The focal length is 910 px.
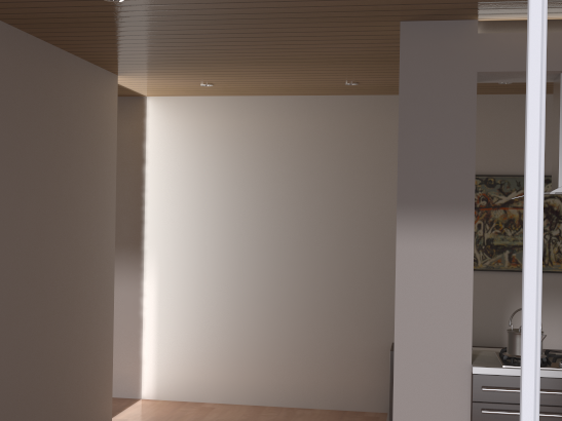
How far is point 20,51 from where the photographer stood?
5.19 metres

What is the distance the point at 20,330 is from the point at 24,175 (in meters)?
0.90

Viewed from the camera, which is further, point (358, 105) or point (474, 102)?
point (358, 105)

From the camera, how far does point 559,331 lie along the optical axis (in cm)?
754

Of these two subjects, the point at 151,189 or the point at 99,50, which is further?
the point at 151,189

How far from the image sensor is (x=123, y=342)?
8106 mm

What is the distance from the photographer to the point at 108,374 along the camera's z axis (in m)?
6.77

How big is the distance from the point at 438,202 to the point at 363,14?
3.44 ft

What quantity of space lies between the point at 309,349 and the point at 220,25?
3668 mm

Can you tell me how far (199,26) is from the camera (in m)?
5.02

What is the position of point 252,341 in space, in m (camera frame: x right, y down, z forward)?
(-0.25, 1.14, 7.93)

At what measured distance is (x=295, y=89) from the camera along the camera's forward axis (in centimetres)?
753

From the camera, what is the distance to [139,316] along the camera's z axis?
8089 millimetres

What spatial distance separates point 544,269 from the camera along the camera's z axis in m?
7.55

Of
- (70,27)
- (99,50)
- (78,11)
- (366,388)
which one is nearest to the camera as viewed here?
(78,11)

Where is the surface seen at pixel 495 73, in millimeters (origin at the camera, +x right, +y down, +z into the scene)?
(1126, -720, 4826)

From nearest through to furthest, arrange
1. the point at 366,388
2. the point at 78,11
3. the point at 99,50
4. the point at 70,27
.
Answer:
the point at 78,11 < the point at 70,27 < the point at 99,50 < the point at 366,388

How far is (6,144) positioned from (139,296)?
129 inches

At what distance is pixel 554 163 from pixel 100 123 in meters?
3.20

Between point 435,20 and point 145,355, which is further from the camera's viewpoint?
point 145,355

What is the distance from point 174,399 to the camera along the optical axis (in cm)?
804

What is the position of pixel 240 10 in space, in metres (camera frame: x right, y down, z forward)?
(-0.20, -1.01, 4.63)

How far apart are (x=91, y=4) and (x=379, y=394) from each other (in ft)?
14.8
